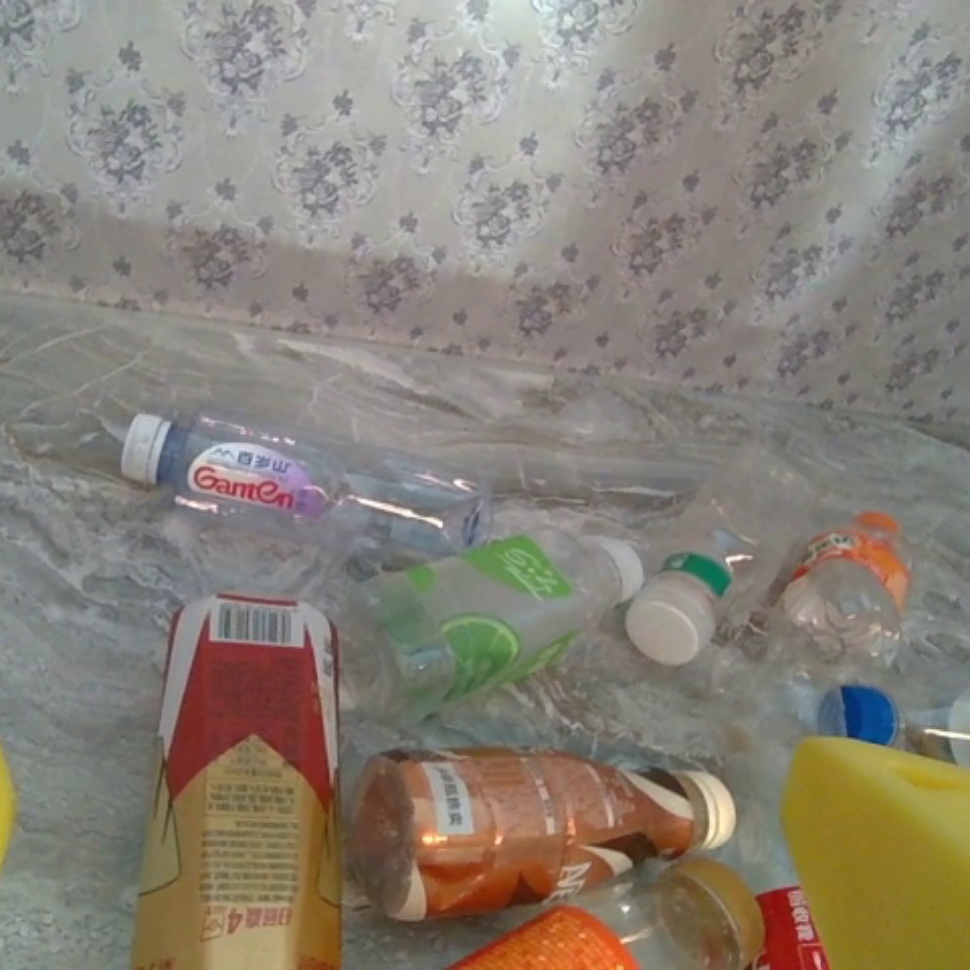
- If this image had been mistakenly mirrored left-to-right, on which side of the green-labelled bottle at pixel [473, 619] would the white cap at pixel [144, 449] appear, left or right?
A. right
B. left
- A
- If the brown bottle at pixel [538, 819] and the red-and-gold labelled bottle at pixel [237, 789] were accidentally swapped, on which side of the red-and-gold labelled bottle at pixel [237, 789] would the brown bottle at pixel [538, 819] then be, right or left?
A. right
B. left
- B
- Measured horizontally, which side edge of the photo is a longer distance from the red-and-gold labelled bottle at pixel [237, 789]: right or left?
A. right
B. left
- A
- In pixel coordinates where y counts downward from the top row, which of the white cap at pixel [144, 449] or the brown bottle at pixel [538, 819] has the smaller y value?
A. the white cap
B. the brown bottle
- A
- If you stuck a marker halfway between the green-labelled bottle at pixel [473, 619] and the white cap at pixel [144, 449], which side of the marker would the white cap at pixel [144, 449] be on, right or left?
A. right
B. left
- B
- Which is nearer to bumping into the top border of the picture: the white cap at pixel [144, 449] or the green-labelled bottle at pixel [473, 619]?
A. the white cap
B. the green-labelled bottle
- A
